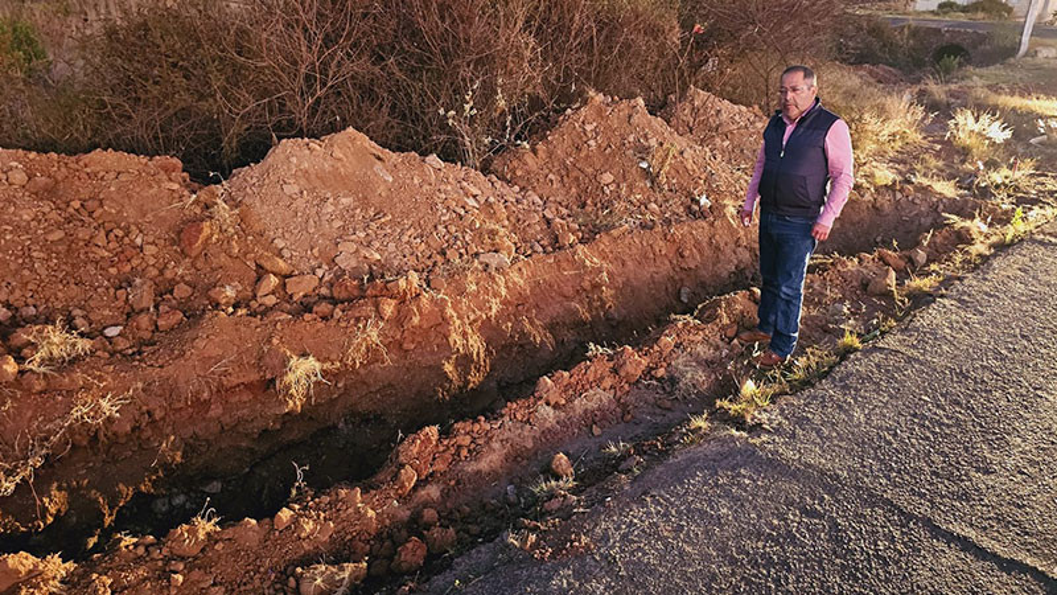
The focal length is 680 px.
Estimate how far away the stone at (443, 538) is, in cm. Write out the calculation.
Edge pixels: (424, 538), (457, 538)
True size ~ 16.7 cm
Size in pixels = 457 - 424 = 33 px
Distance from the camera = focal length * true size / size in pixels = 680 * 16.7 / 33 = 344.1 cm
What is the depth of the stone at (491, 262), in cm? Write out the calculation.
Edge pixels: (477, 260), (510, 260)
True size ~ 26.7 cm
Size in pixels = 510 - 477 = 33 px
Distance from the camera = focal length * true size / size in pixels = 680 * 26.7 / 33 = 550.2 cm
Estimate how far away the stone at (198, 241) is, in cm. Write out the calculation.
Edge pixels: (192, 221), (192, 257)
True size ~ 25.7 cm
Size in pixels = 257 - 221 = 36 px
Distance from the camera = focal length * true size / size in pixels = 680 * 25.7 / 36 = 485.4 cm
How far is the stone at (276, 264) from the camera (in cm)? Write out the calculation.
Edge pixels: (255, 257), (293, 272)
True size ~ 30.2 cm
Size in pixels = sqrt((293 - 255)**2 + (272 - 257)**2) = 41 px
Distance from the camera = focal length * true size / size in pixels = 680 * 30.2 / 41 = 500.9 cm
